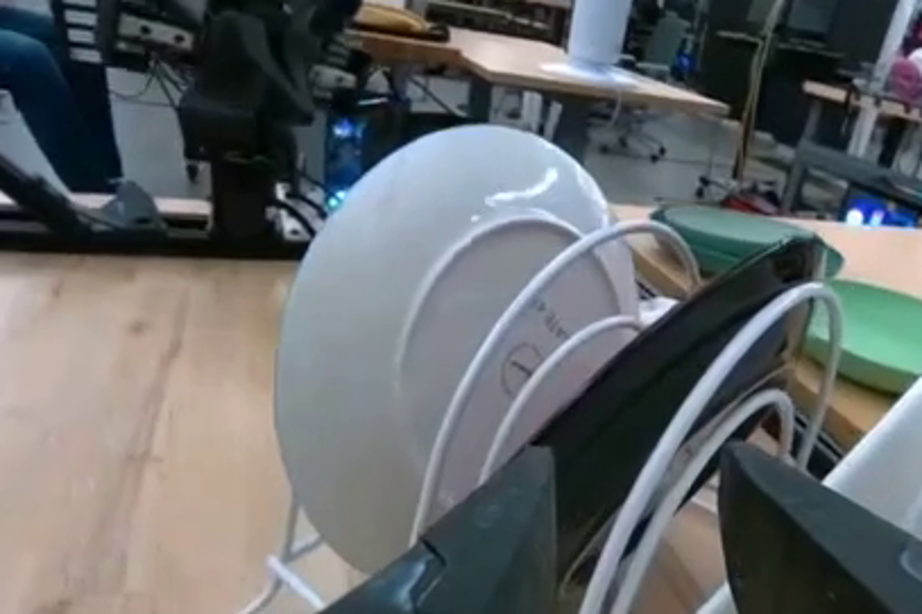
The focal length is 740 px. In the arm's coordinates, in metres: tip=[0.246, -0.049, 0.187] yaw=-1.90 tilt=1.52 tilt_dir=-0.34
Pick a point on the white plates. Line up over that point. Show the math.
White plates: at (438, 334)
Where the gripper would land: below the picture
Error right in the picture ~ -0.045 m
Error up in the picture ~ 0.143 m
Picture right, in the arm's axes = (cos(yaw), sin(yaw)) = (cos(-1.90), sin(-1.90)) = (-0.323, -0.946)
Picture up, in the arm's axes = (-sin(yaw), cos(yaw)) = (0.946, -0.323)
Move = error right * picture right + error up * picture up = -0.045 * (-0.323, -0.946) + 0.143 * (0.946, -0.323) = (0.150, -0.004) m
Target = tip + move = (0.246, -0.049) + (0.150, -0.004) = (0.396, -0.053) m
Distance to move = sqrt(0.150**2 + (-0.004)**2) = 0.150 m
Lined up before moving (within 0.02 m)? 0.150 >= 0.02, so no
